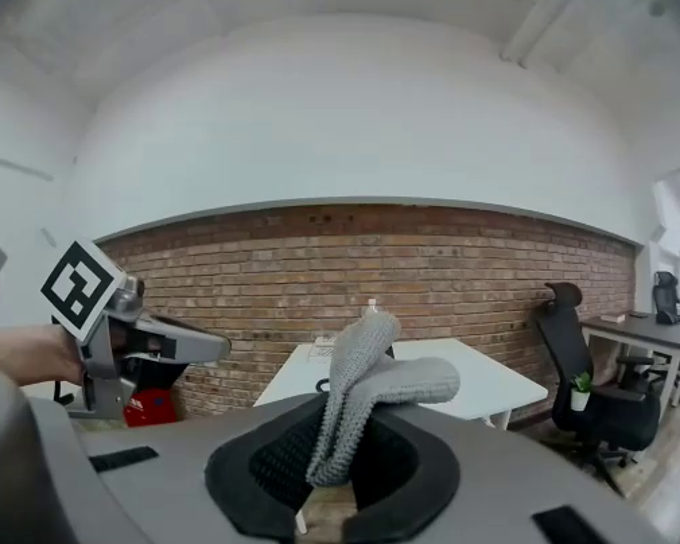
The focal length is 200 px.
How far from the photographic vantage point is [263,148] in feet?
2.910

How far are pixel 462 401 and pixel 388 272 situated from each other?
2.181 ft

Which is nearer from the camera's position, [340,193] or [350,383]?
[350,383]

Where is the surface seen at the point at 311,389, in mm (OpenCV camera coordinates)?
(-82, 340, 526)

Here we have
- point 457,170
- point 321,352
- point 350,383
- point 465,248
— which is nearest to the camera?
point 350,383

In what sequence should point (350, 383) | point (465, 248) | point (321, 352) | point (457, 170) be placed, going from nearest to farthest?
point (350, 383), point (321, 352), point (457, 170), point (465, 248)

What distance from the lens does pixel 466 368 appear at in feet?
1.959

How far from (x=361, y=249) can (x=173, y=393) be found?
1526 mm

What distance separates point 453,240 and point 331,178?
68.0cm

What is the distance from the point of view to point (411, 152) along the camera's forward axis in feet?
2.867

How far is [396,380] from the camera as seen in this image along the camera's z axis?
3.37 inches

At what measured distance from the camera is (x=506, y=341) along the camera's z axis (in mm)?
939

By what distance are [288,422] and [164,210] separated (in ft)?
4.295

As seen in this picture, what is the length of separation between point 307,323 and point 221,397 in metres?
0.730

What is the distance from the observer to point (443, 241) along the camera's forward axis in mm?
986

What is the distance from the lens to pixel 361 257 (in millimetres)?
995

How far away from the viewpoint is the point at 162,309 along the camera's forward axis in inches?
39.98

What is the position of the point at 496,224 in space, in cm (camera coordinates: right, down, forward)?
(87.7, -28.6, 98.0)

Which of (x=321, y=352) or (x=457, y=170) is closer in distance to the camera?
(x=321, y=352)

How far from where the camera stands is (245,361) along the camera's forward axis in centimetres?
98.0

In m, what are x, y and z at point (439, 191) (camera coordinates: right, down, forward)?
(0.455, -0.374, 0.861)
